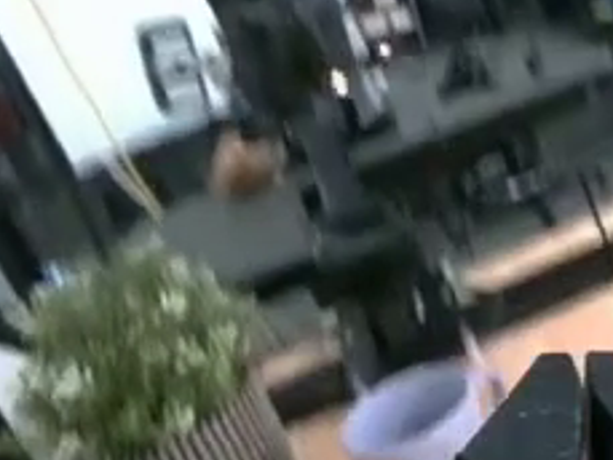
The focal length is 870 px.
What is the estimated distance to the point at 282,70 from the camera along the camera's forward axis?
562 millimetres

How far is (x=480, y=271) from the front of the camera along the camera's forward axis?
909 millimetres

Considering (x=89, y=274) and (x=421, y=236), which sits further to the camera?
(x=421, y=236)

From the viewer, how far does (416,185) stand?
1.028m

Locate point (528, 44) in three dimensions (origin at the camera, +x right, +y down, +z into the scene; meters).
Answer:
(0.332, -0.280, 1.269)

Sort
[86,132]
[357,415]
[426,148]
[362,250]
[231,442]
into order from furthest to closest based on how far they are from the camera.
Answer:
[86,132]
[426,148]
[362,250]
[231,442]
[357,415]

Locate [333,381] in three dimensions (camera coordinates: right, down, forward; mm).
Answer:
(29, 144, 843)

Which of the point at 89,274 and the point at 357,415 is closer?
the point at 357,415

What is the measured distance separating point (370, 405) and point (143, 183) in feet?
9.503

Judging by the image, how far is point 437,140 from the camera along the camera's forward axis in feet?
3.336

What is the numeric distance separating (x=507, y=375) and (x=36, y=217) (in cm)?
304.8

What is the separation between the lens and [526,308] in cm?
79.7

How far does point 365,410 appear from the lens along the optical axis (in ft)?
1.846

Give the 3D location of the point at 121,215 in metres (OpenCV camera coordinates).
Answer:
(-0.672, -0.054, 3.551)

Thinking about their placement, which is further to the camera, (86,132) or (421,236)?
(86,132)

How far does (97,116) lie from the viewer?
3.428 meters

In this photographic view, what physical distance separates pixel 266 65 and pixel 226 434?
0.810ft

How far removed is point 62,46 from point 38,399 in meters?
2.934

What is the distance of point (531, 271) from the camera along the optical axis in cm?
85.1

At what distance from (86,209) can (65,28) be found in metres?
0.667

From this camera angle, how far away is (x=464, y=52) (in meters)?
1.376

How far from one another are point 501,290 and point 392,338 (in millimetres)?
130

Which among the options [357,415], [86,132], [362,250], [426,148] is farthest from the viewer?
[86,132]
